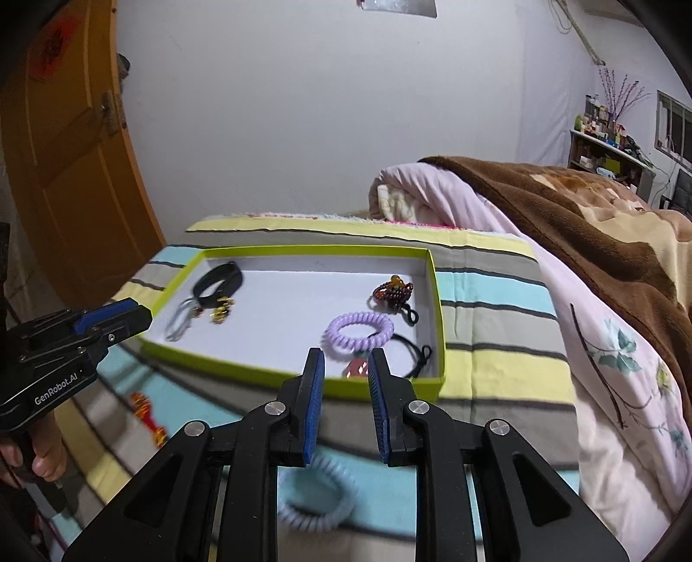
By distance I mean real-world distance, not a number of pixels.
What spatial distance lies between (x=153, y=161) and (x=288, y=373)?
53.82 inches

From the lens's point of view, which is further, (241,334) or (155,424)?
(241,334)

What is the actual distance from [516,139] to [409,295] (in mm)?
1716

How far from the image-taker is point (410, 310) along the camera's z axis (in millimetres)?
230

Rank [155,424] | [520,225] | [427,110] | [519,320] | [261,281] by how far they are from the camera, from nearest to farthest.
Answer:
[155,424]
[519,320]
[261,281]
[520,225]
[427,110]

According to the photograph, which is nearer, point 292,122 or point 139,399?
point 139,399

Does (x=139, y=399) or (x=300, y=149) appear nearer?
(x=139, y=399)

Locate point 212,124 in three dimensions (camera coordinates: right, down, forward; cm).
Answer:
(-59.5, -74.9, 92.2)

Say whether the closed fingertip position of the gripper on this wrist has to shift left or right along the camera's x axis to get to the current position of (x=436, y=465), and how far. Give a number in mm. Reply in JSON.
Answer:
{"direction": "right", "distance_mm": 22}

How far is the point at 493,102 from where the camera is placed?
1.055 m

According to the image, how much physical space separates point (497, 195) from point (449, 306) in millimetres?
368

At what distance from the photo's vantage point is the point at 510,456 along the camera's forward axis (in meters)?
0.051

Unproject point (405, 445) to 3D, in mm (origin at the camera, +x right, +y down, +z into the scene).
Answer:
(18, 44, 66)

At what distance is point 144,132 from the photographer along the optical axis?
826 mm

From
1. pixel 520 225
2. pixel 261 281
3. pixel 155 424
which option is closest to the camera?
pixel 155 424

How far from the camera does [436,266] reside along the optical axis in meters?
0.287

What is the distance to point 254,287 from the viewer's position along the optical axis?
28.6cm

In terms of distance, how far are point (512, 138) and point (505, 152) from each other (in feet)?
0.383

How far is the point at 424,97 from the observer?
3.340ft

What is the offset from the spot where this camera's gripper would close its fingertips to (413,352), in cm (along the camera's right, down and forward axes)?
(5.4, 1.3, 7.4)

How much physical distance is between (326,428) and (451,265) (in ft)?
0.712

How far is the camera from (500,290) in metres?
0.243

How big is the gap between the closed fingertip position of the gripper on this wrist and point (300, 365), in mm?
88

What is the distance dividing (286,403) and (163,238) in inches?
43.35

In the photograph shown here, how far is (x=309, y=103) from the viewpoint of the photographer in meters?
0.967

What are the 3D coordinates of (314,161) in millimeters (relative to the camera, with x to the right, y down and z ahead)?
(-141, -610, 1153)

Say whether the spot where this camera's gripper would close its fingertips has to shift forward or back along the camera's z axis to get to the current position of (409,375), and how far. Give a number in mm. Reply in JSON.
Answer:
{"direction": "forward", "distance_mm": 58}
